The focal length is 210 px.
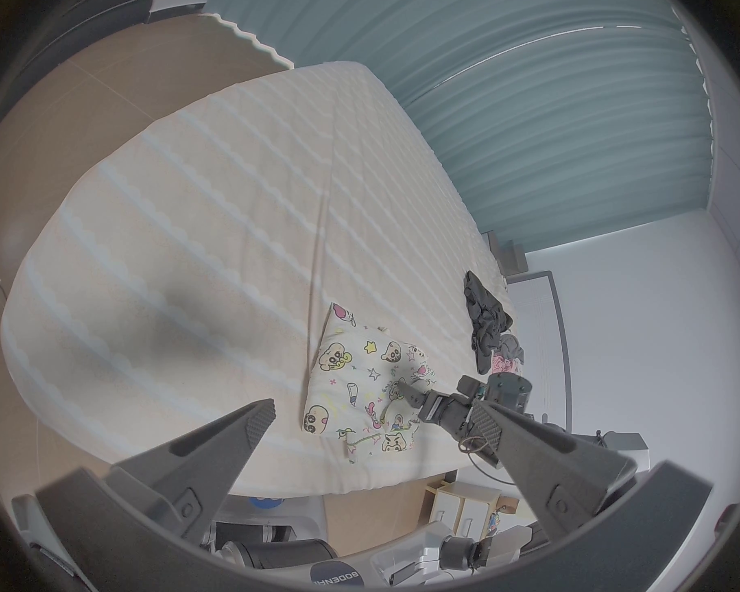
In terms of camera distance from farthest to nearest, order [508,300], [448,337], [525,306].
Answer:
[525,306] → [508,300] → [448,337]

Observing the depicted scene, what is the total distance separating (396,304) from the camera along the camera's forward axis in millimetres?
479

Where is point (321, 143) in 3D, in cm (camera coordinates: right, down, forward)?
(-10.9, -34.0, 40.3)

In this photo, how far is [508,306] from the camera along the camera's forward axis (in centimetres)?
130.3

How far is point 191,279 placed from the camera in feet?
0.67

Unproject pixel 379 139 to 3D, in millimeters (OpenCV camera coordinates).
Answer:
(31, -516, 603)

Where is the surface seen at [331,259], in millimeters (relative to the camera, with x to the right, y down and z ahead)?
(-68, -65, 369)

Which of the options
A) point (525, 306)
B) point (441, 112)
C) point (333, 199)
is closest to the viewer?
point (333, 199)

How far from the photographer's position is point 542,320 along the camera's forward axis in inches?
53.98

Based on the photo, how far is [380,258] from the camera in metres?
0.47

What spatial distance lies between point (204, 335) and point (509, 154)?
1.78m

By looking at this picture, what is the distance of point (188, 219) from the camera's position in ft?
0.68

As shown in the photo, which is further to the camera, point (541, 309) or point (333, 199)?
point (541, 309)

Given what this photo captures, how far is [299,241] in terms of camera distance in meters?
0.33

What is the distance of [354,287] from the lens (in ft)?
1.29

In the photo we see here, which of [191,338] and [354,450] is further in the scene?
[354,450]

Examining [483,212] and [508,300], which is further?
[483,212]

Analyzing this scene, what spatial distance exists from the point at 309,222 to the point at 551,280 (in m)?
2.02

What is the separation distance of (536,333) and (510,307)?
1.181 ft

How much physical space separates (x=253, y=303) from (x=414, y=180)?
28.52 inches

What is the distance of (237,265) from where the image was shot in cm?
24.8

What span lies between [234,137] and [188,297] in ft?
0.89

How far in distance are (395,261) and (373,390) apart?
310 millimetres
